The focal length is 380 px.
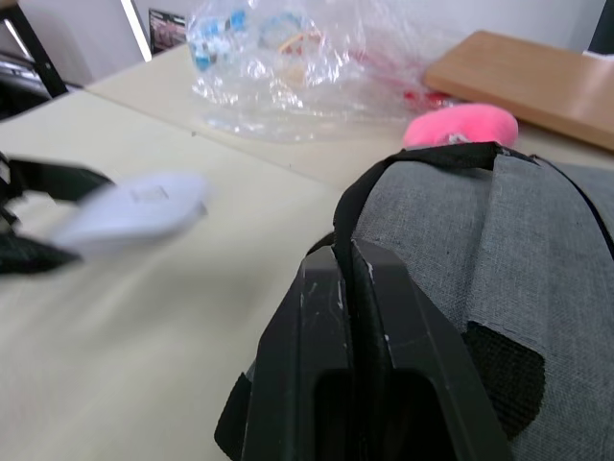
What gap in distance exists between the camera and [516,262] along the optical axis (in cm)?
10.7

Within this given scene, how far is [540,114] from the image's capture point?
34.3 centimetres

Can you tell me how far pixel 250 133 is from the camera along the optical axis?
0.443 metres

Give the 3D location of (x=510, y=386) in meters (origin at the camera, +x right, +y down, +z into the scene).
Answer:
(0.044, 0.035, 0.081)

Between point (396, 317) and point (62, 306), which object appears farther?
point (62, 306)

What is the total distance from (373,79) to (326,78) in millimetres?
51

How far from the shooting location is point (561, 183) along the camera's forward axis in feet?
0.503

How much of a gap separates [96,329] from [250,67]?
1.236 feet

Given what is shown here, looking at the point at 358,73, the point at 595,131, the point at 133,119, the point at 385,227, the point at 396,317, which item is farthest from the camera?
the point at 133,119

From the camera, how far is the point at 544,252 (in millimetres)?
115

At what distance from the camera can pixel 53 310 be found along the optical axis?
0.936ft

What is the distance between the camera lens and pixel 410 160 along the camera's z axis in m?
0.160

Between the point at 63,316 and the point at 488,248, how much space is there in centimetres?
29.7

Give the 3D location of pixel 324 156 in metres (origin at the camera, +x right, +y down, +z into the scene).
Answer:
(0.018, -0.075, 0.402)

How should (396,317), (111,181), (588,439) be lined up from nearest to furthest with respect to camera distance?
(396,317)
(588,439)
(111,181)

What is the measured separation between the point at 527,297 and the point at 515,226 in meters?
0.031

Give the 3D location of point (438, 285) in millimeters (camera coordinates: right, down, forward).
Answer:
(35, 16, 101)

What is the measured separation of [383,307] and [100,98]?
0.653m

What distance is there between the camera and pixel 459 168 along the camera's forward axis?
15.6cm

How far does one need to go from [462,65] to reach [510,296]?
0.391 meters

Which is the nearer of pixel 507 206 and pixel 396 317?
pixel 396 317

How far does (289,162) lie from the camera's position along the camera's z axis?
403mm

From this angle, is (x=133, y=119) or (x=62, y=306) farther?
(x=133, y=119)
